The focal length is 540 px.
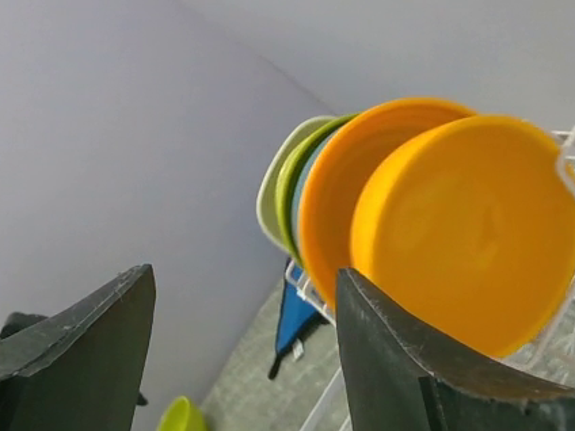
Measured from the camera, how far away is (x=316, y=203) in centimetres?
26.5

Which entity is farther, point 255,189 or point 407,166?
point 255,189

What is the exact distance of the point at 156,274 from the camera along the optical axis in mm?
950

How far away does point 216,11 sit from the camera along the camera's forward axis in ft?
2.737

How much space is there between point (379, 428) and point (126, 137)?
867 millimetres

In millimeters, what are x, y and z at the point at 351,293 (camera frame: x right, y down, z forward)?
(15, 18, 124)

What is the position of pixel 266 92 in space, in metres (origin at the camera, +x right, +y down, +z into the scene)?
(-0.039, -0.221, 0.958)

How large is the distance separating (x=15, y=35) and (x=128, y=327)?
0.853 m

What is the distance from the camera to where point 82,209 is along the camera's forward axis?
88.9cm

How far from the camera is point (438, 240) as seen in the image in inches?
8.83

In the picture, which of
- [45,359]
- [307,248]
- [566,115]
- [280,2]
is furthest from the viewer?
[280,2]

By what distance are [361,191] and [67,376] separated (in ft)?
0.653

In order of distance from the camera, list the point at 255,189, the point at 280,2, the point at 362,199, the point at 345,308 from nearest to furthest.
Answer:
1. the point at 345,308
2. the point at 362,199
3. the point at 280,2
4. the point at 255,189

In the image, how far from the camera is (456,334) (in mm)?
233

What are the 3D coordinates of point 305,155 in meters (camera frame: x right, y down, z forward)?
(0.010, -0.035, 0.309)

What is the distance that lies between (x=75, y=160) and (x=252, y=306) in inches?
16.49

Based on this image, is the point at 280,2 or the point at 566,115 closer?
the point at 566,115

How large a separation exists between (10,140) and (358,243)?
0.781 m

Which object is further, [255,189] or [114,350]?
[255,189]

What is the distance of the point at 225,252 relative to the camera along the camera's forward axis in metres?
0.984

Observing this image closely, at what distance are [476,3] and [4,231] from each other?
0.776 metres

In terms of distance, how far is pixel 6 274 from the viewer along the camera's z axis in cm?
86.7

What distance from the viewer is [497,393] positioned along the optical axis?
66 millimetres
